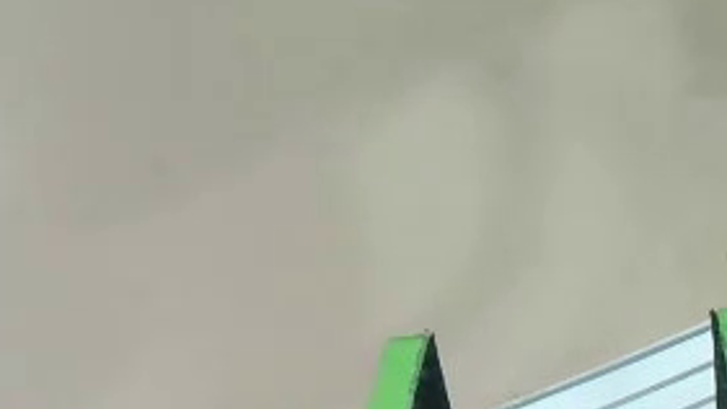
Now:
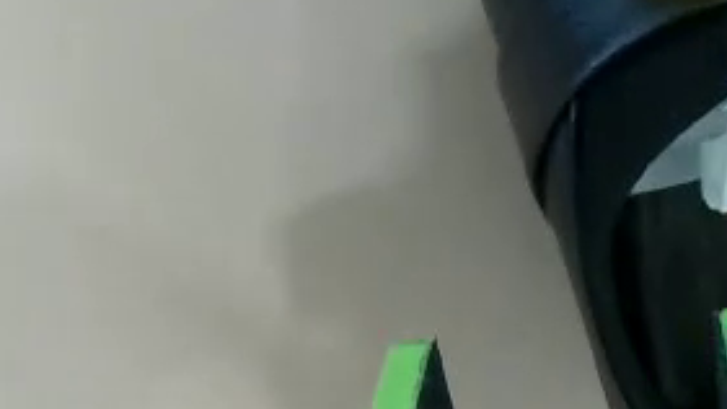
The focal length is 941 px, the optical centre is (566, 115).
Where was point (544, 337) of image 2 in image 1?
out of view
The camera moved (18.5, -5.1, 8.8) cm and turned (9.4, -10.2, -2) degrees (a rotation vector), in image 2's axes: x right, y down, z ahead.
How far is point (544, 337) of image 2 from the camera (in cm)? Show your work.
In image 1: out of view, so can't triangulate
Depth ≈ 25.3 cm
